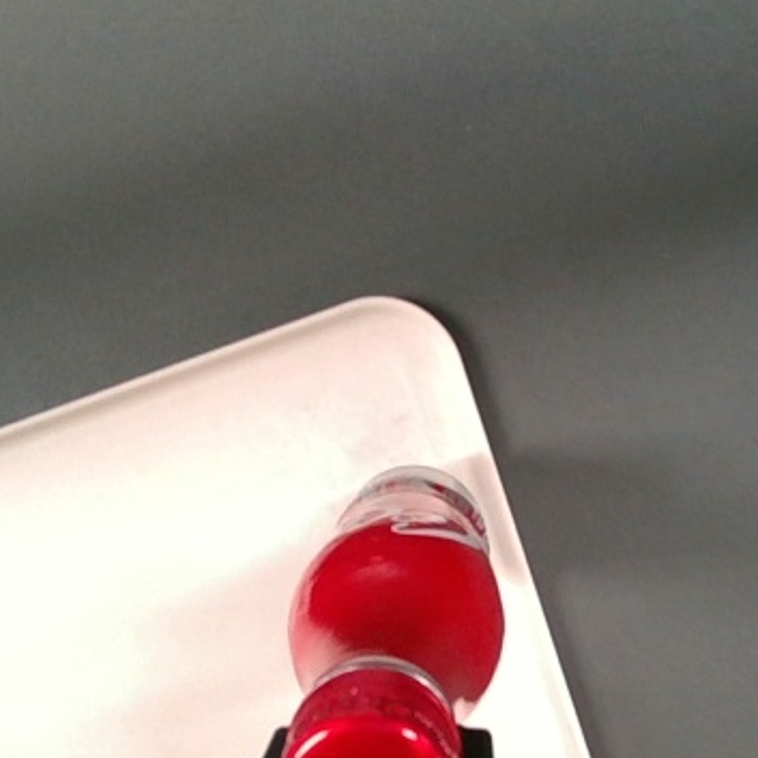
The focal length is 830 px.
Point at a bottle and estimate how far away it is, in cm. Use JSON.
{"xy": [396, 621], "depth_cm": 16.6}
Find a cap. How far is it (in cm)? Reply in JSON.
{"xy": [372, 750], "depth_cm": 11.9}
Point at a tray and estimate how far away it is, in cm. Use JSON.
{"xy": [5, 647], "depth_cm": 36.9}
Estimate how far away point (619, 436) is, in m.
0.332
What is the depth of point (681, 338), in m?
0.324
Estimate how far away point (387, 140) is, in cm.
32.2
